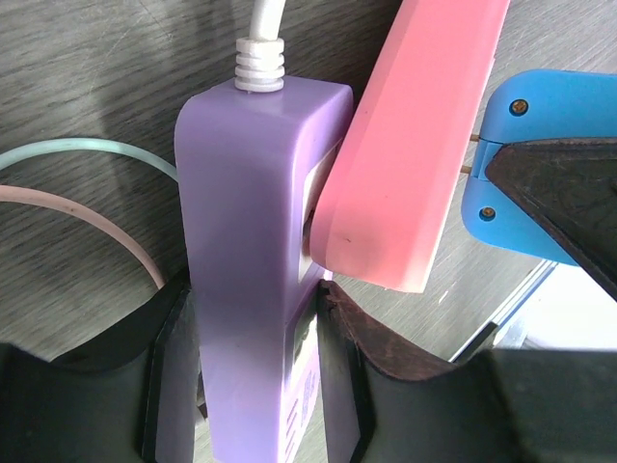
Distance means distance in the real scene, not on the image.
The direct distance between pixel x=307, y=31 and pixel x=178, y=204 works out to 2.8 in.
Pixel x=222, y=421 is at a depth of 6.1 in.
The z-distance from the camera to pixel x=185, y=111 is 3.7 in.
Of pixel x=307, y=31 and pixel x=262, y=53, the shallower in depth is pixel x=262, y=53.
The distance from the camera to pixel x=178, y=204 is 5.2 in.
Taking depth into account, pixel x=276, y=109 and pixel x=185, y=111 are 0.8 in apart.
The range from the camera to pixel x=35, y=269 is 4.2 in.
